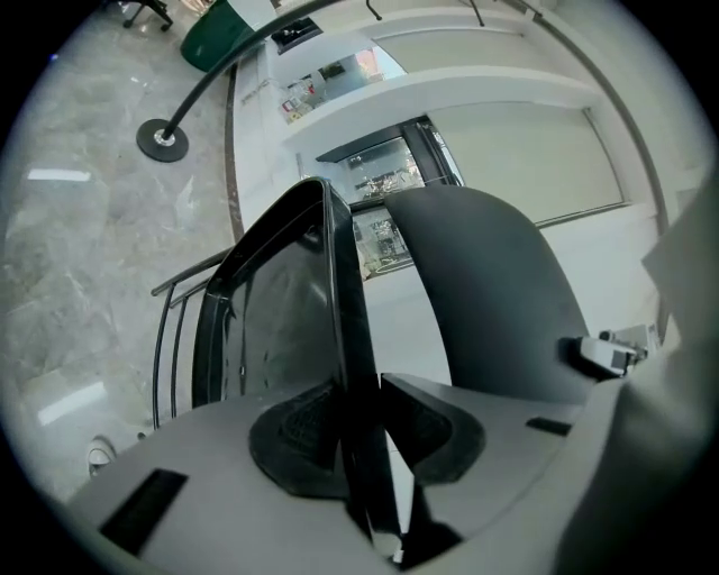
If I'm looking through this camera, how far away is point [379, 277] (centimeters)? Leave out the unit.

64.1

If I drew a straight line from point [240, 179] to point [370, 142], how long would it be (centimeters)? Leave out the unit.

78.1

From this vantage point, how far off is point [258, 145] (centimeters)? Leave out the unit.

68.0

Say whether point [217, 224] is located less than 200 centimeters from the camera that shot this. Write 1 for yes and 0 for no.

1

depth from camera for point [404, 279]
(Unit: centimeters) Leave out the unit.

61.7

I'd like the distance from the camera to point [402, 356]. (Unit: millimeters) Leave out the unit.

675

